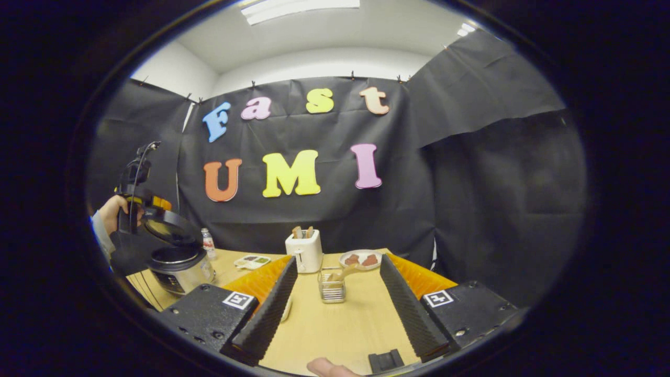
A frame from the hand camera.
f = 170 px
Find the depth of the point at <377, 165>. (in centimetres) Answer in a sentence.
The z-distance from the camera to the point at <377, 165> is 101.4 cm.
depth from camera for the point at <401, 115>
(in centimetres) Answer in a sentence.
The camera is separated from the point at <401, 115> by 102.2 cm.
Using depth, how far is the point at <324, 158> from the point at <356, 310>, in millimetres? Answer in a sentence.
The estimated distance from the point at <356, 310> to the point at <324, 158> is 915 mm.
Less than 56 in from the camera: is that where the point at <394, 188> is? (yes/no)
yes
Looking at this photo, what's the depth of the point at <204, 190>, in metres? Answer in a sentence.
The point at <204, 190> is at a depth of 0.897 m.
